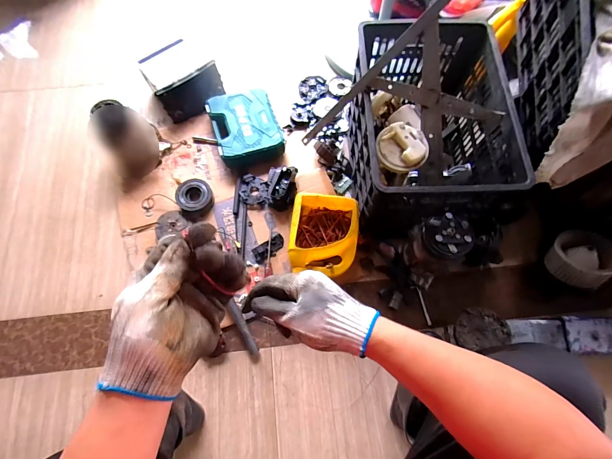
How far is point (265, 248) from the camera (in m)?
0.856
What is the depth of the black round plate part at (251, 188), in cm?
91.3
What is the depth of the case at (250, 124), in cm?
96.1
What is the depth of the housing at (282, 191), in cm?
88.4
